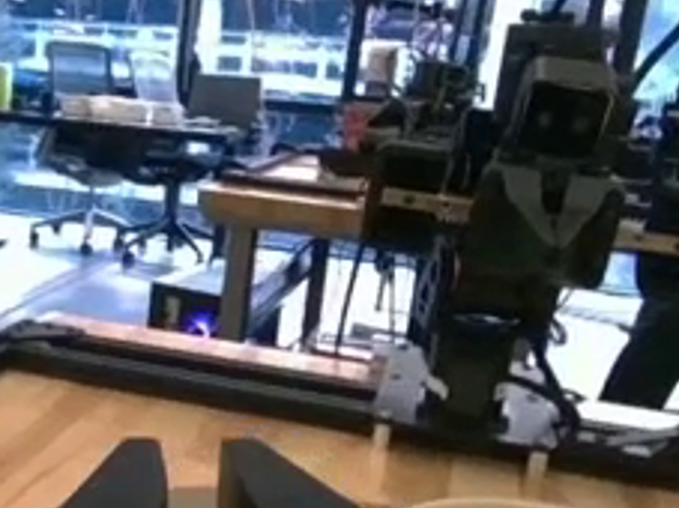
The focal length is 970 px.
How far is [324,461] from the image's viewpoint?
689 mm

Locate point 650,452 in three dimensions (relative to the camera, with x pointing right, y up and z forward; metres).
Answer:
(0.210, -0.140, 0.733)

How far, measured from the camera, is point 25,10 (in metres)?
4.633

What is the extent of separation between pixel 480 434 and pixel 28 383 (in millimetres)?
347

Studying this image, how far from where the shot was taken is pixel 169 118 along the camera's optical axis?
4391 mm

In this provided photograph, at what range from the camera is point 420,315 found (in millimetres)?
752

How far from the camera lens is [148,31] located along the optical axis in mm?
4585

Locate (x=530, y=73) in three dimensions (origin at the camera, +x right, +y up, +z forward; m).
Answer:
(0.103, 0.102, 0.599)

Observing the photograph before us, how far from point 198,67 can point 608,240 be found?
13.693 feet

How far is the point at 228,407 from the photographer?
763 millimetres

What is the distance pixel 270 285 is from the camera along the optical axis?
293.4 cm

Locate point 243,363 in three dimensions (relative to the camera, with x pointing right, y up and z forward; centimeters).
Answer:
(-8.3, -9.3, 82.9)

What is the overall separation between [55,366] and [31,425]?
0.389ft

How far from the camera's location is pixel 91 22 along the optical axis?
4607 mm

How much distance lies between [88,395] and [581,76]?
41.9 cm

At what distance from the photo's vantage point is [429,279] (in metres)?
0.704

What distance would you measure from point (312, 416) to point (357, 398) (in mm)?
56

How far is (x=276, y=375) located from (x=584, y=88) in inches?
13.73
